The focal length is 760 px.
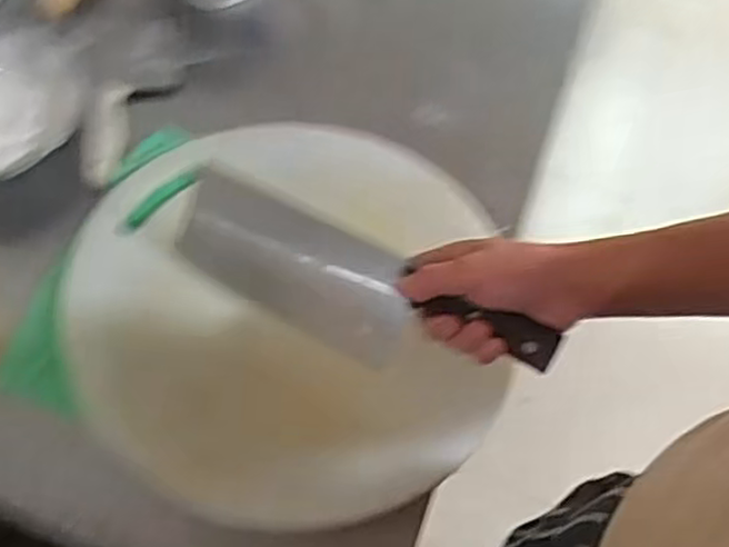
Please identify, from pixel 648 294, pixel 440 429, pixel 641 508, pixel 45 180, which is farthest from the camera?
pixel 45 180

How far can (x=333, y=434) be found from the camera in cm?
58.4

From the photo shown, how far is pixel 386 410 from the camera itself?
0.592m

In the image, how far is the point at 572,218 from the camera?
2318 mm

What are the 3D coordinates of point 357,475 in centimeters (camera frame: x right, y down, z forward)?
(-0.7, 15.2, 57.3)

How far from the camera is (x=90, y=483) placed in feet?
1.786

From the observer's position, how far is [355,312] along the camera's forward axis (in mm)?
901

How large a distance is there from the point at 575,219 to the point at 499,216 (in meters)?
1.659

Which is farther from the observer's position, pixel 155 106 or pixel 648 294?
pixel 155 106

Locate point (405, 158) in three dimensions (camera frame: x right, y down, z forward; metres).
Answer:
(0.035, -0.108, 0.736)

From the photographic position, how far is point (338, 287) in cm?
89.2

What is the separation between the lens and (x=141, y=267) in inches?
24.68

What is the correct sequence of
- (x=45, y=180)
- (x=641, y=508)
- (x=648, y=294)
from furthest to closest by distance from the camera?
(x=45, y=180), (x=648, y=294), (x=641, y=508)

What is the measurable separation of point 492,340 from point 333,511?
0.558 feet

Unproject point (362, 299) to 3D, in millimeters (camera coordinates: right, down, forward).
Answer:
(-5, 32, 899)

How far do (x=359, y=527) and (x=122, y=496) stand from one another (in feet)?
0.572

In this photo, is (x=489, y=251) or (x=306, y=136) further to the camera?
(x=306, y=136)

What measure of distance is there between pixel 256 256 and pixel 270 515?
1.227 feet

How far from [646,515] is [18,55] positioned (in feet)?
2.168

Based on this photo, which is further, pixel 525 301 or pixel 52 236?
pixel 52 236

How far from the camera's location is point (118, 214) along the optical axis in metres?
0.668

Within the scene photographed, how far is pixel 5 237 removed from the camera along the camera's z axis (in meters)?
0.744

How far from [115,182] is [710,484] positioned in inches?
21.30
